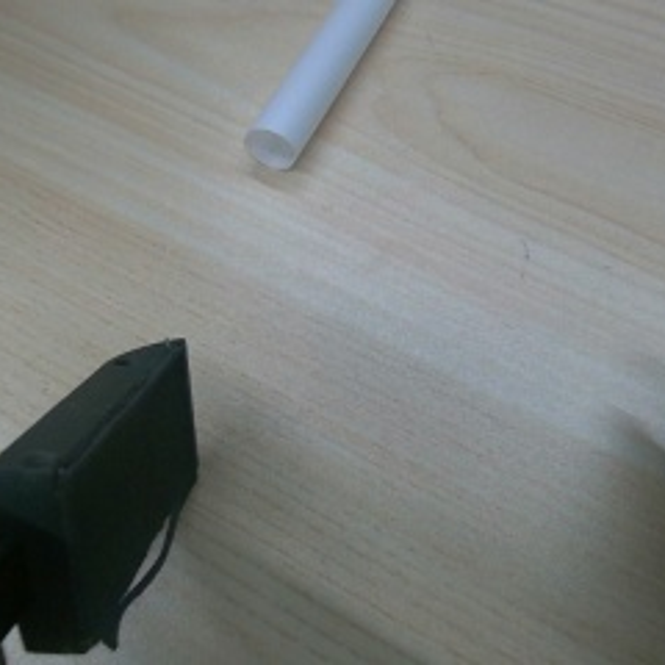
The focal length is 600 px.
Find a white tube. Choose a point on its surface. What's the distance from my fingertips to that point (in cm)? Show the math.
Where the fingertips would meet: pixel (426, 367), depth ~ 11.2 cm
White tube: pixel (320, 76), depth ~ 13.4 cm
Forward = object depth - fingertip depth = 13.4 - 11.2 = 2.2 cm
Right of the fingertips ~ -2.2 cm
Down from the fingertips ~ -6.4 cm
Straight-line distance = sqrt(forward**2 + right**2 + down**2) = sqrt(2.2**2 + (-2.2)**2 + (-6.4)**2) = 7.1 cm
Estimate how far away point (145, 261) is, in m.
0.122
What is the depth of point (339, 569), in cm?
9.4
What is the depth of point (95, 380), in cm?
7.3
